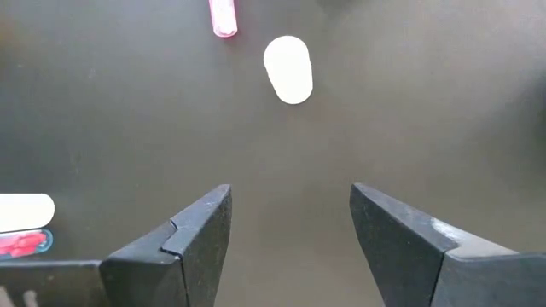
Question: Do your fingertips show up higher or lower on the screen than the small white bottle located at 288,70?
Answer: Lower.

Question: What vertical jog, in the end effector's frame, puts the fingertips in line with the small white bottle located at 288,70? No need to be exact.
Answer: 4 centimetres up.

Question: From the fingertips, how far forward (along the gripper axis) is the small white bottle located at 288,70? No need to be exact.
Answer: About 11 centimetres.

